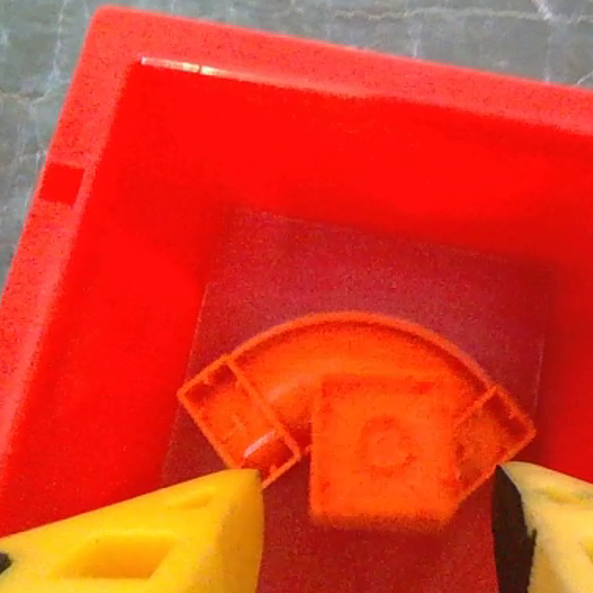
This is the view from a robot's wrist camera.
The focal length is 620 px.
(1) In the gripper frame, how far must I translate up or down so I'm aligned with the containers located at [91, 240] in millimetres?
Solution: That's 30 mm up, gripper frame.
(2) Tell me whether the containers located at [91, 240] is left or right of the end effector.
Solution: I'd say left.
(3) How far forward is the containers located at [91, 240], measured from the fingertips along where the gripper points in millimetres?
Solution: Still 30 mm.
